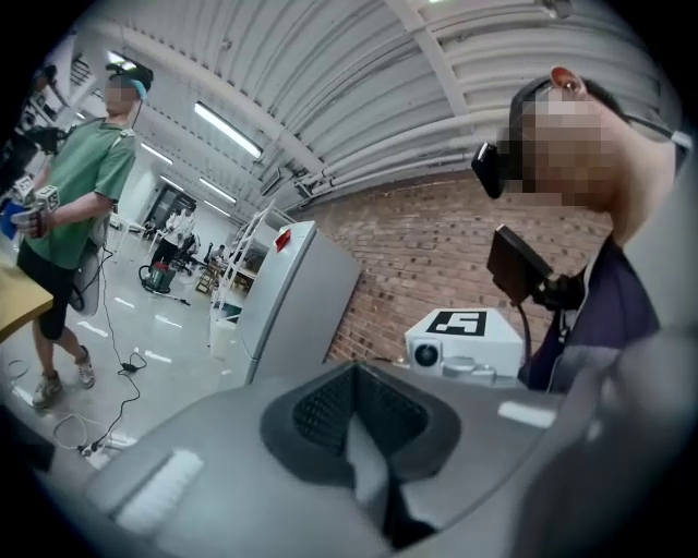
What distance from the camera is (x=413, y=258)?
3.653 ft

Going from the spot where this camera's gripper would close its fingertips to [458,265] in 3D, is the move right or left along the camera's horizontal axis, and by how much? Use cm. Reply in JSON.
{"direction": "right", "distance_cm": 63.4}

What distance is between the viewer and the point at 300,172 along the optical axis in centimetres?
244.7

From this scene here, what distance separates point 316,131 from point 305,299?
81.90 inches

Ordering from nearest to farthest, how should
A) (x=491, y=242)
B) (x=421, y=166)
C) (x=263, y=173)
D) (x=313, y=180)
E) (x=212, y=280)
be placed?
(x=491, y=242) < (x=421, y=166) < (x=313, y=180) < (x=263, y=173) < (x=212, y=280)

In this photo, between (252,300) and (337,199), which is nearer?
(252,300)

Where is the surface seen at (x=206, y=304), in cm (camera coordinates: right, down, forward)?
(-282.9, 51.5, 254.0)

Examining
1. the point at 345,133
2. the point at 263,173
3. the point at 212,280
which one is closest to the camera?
the point at 345,133

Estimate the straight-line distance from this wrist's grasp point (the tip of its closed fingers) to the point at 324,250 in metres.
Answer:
0.953

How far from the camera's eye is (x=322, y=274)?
1.035m

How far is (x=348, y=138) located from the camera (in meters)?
1.625

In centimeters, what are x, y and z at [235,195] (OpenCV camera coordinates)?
(-337.4, -236.3, 381.6)

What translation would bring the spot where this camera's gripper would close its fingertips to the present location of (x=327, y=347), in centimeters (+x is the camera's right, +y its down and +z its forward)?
(-19.9, 46.8, 106.5)

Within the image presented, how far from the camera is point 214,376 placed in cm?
122.9

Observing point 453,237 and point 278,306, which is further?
point 453,237

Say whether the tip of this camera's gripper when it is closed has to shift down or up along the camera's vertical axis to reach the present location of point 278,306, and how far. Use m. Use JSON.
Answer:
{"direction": "down", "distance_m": 0.106}

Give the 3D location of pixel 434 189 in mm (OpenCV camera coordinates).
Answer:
(701, -768, 1230)

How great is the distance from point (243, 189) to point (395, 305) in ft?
15.278

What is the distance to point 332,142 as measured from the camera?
1735 millimetres

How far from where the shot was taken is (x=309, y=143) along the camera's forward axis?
1.841 meters

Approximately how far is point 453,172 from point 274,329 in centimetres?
182.8

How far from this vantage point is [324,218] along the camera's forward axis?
87.44 inches

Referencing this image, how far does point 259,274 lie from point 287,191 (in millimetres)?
2106

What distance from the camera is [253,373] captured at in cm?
78.5

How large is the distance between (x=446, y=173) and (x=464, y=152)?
251 millimetres

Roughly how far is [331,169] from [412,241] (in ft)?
4.398

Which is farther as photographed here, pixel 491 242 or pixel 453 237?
pixel 453 237
